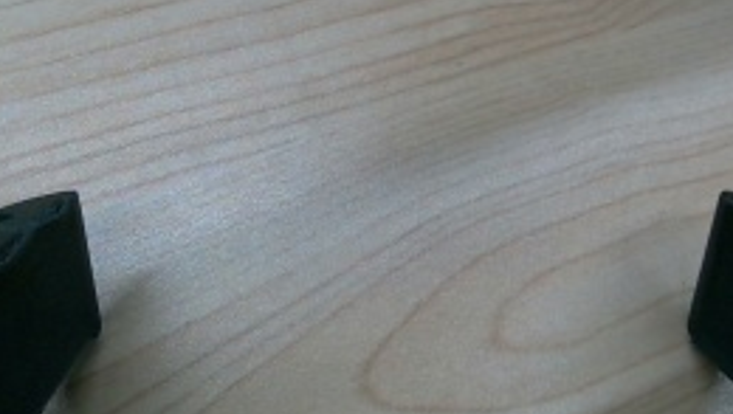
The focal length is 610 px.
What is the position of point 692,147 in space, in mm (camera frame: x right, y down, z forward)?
(58, -11, 111)

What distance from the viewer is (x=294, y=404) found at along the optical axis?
0.09 metres

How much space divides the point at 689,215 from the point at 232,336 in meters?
0.08

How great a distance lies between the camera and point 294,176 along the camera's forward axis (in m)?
0.10

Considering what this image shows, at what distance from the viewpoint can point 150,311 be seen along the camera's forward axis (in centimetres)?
9.4

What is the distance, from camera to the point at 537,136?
111 mm

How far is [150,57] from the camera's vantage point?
0.377ft

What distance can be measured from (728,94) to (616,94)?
2.1 centimetres

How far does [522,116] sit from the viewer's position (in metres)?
0.11

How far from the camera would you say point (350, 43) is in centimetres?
11.8

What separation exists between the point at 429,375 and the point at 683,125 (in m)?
0.07

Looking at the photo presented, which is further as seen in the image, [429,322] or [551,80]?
[551,80]

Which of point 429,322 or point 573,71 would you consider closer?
point 429,322

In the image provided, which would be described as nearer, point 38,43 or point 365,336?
point 365,336

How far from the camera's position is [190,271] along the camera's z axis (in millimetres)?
97

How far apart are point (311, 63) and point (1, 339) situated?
0.07 metres

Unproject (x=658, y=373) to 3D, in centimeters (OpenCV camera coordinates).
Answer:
(4.5, 2.6, 9.3)

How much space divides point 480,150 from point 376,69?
2.5 cm

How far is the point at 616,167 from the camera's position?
10.8 centimetres

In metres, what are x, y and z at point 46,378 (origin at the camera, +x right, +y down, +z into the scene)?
(-0.038, 0.020, 0.070)

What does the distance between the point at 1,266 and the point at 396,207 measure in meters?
0.06
